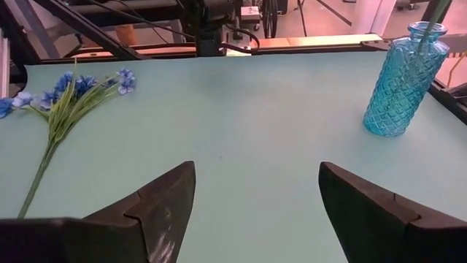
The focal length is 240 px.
[INFO] wrist-cam end effector alignment to the vase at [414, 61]: 18.0 centimetres right, 3.9 centimetres up.
[INFO] tool tip to the vase along axis: 16.8 centimetres.
[INFO] the green stem at [52, 145] L-R distance from jaws: 26.8 centimetres left.
[INFO] distance camera to the green stem at [52, 145]: 32.8 centimetres.
